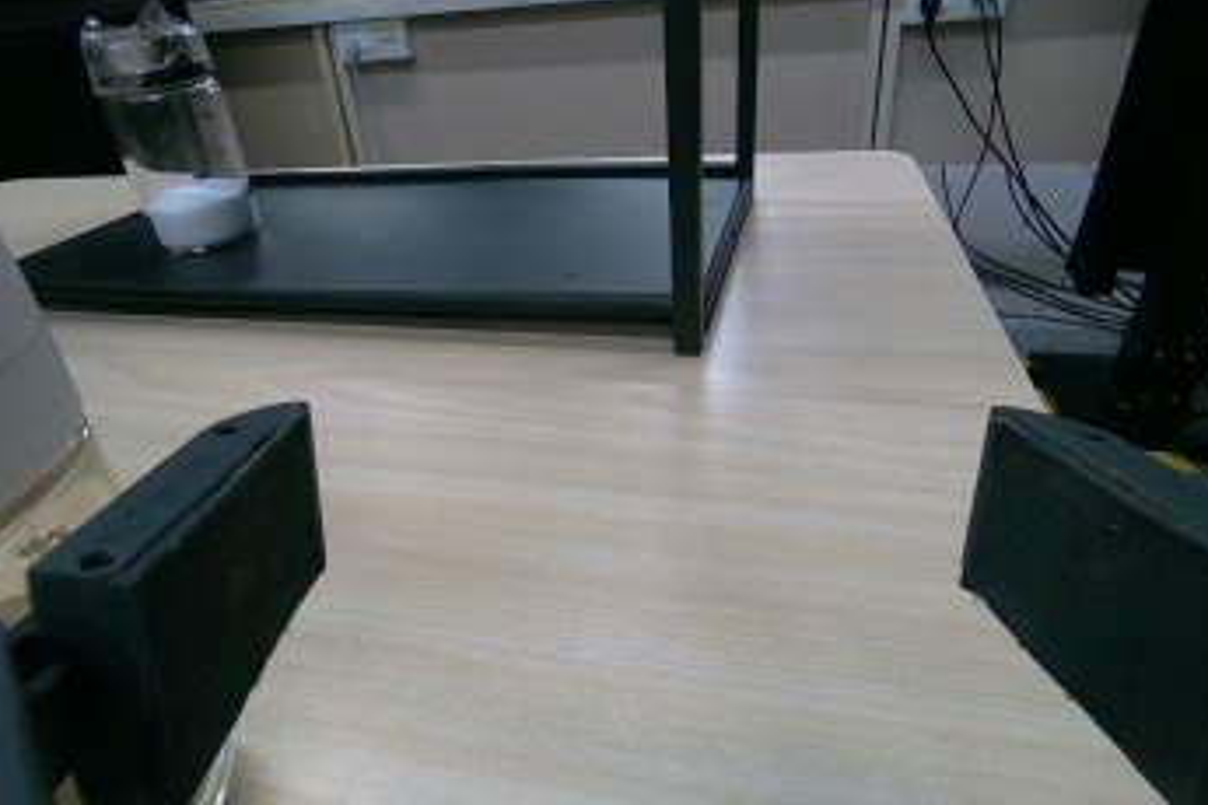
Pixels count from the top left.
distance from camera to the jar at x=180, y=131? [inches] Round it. Approx. 15 in.
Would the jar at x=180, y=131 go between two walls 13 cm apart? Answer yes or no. Yes.
